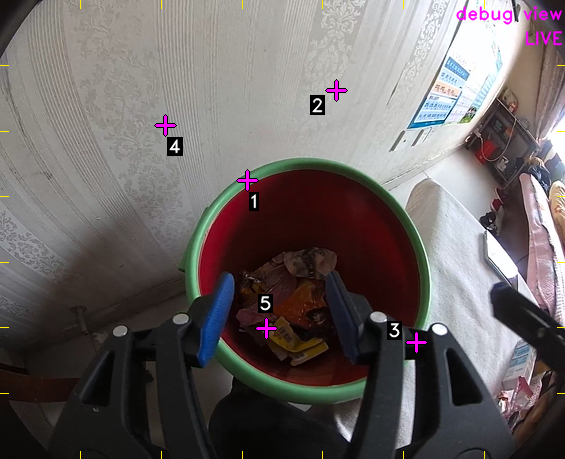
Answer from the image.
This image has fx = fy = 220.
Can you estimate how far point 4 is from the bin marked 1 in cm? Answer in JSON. {"answer_cm": 11.5}
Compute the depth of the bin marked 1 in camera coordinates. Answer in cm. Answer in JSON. {"answer_cm": 22.3}
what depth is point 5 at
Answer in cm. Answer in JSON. {"answer_cm": 29.0}
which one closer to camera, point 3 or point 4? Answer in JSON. {"answer": "point 3"}
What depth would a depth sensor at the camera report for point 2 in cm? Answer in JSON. {"answer_cm": 29.0}
